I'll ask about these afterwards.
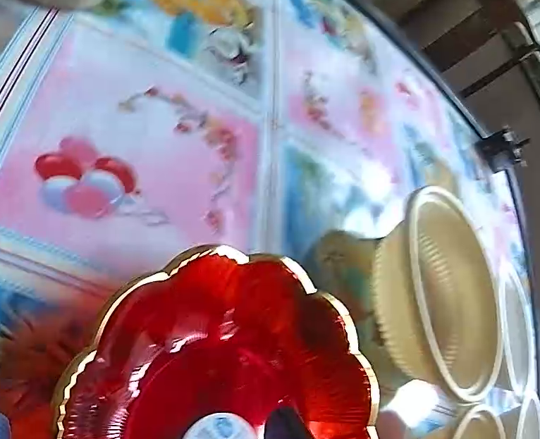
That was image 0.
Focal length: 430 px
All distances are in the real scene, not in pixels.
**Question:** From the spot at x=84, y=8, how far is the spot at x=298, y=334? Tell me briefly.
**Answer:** Estimated: 20.7 cm.

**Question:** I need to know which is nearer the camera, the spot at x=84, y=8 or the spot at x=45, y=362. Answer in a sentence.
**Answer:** It's the spot at x=45, y=362.

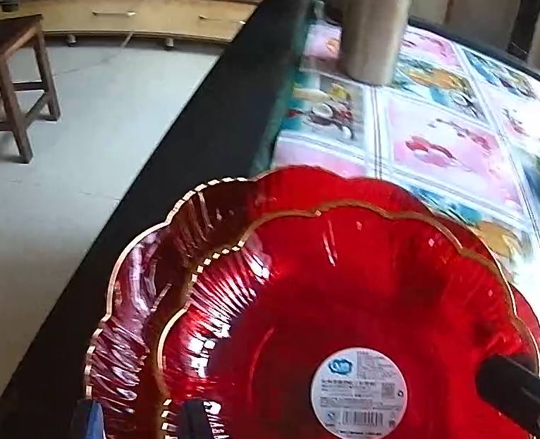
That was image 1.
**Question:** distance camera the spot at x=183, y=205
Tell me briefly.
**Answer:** Roughly 17.7 cm.

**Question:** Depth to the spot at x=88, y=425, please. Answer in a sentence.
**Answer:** It's roughly 8.6 cm from the lens.

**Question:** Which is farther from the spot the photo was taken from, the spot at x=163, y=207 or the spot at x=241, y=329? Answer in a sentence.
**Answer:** The more distant is the spot at x=163, y=207.

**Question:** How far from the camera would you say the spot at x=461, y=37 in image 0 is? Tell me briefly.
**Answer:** Depth: 145.9 cm.

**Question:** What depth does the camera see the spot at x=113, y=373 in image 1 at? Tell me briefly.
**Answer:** Close to 13.1 cm.

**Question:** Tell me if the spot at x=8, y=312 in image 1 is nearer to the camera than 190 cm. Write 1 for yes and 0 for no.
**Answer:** 1

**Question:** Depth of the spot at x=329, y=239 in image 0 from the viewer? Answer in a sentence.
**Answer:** The spot at x=329, y=239 in image 0 sits about 26.4 cm away.

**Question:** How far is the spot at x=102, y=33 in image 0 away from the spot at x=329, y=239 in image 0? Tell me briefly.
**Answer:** approx 17.6 cm

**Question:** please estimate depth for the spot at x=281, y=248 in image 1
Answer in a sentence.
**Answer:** The spot at x=281, y=248 in image 1 sits about 20.4 cm away.

